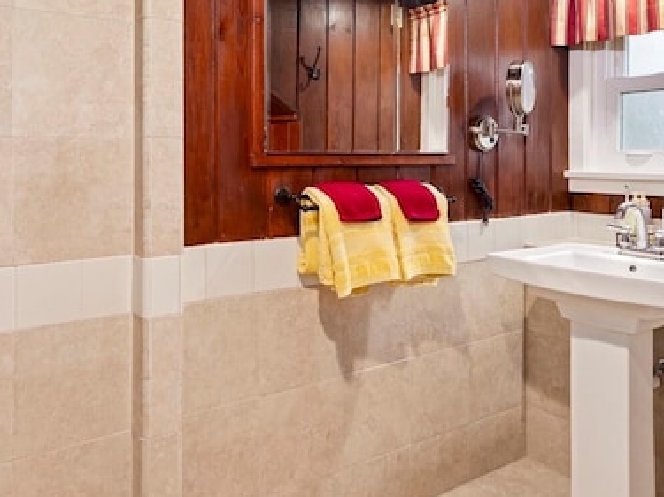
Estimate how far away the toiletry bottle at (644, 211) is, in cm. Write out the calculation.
Opposite edges: (639, 193), (650, 224)
Real size ≈ 11.5 cm
Size in pixels = √((650 − 639)² + (224 − 193)²) = 33 px
Focal length ≈ 640 px
Distance from the camera = focal length × real size / size in pixels = 640 × 11.5 / 33 = 223.0 cm
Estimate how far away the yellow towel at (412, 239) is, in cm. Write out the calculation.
Opposite edges: (379, 185), (407, 283)
Real size ≈ 32.5 cm
Size in pixels = √((407 − 379)² + (283 − 185)²) = 102 px
Distance from the camera = focal length × real size / size in pixels = 640 × 32.5 / 102 = 203.9 cm
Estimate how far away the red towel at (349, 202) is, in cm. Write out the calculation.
Opposite edges: (317, 185), (381, 217)
Real size ≈ 21.6 cm
Size in pixels = √((381 − 317)² + (217 − 185)²) = 72 px
Distance from the camera = focal length × real size / size in pixels = 640 × 21.6 / 72 = 192.0 cm
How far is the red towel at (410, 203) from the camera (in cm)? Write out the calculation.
Opposite edges: (381, 183), (439, 217)
Real size ≈ 21.7 cm
Size in pixels = √((439 − 381)² + (217 − 183)²) = 67 px
Distance from the camera = focal length × real size / size in pixels = 640 × 21.7 / 67 = 207.3 cm
